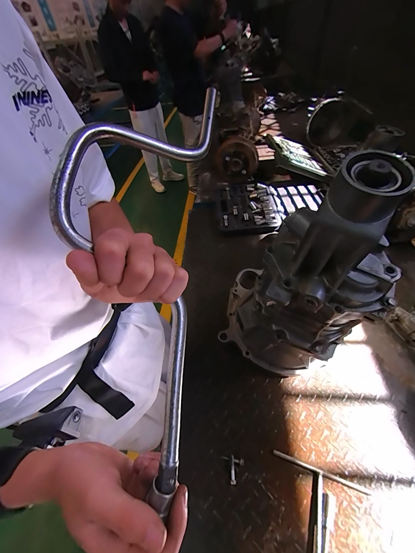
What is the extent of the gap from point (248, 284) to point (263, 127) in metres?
1.96

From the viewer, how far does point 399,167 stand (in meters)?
0.24

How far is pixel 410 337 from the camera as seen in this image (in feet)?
2.14

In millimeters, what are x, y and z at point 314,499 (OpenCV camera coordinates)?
(222, 461, 470)

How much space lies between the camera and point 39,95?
217 mm

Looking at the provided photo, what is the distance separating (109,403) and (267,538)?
0.43m

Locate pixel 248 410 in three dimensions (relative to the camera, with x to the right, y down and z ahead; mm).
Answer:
(108, 353, 596)

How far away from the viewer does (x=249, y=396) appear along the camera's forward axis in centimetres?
61.7

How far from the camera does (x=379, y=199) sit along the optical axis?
23.2 centimetres

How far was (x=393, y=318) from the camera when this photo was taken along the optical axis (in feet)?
2.28

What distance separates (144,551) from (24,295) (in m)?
0.22

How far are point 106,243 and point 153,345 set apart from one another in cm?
34.6

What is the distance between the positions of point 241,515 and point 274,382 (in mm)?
280

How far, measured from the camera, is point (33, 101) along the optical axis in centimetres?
21.5

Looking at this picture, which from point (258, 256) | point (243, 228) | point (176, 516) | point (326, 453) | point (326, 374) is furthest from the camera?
point (243, 228)

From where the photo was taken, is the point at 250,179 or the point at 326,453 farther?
the point at 250,179

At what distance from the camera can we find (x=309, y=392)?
60.4 cm

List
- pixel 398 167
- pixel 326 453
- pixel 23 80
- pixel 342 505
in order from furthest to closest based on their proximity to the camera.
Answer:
pixel 326 453, pixel 342 505, pixel 398 167, pixel 23 80

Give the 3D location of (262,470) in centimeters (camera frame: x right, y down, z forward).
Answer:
(12.3, 43.3, 50.6)

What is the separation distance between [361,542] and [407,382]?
36.5cm

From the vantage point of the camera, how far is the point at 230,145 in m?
1.24

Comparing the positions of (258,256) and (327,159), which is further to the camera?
(327,159)

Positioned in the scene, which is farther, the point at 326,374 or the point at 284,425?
the point at 326,374
